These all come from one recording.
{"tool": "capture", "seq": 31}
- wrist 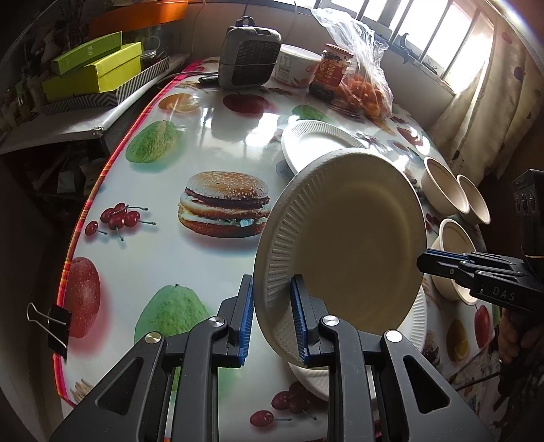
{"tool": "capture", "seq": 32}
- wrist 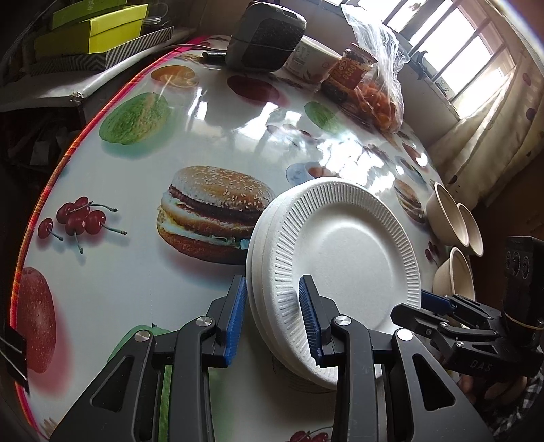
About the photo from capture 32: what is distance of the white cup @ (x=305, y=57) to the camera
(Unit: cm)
30.9cm.
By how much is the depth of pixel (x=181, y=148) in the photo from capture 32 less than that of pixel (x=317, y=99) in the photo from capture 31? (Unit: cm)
22.9cm.
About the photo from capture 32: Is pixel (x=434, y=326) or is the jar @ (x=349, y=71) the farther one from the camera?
The jar @ (x=349, y=71).
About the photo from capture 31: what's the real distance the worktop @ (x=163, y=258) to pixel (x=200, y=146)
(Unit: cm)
15.0cm.
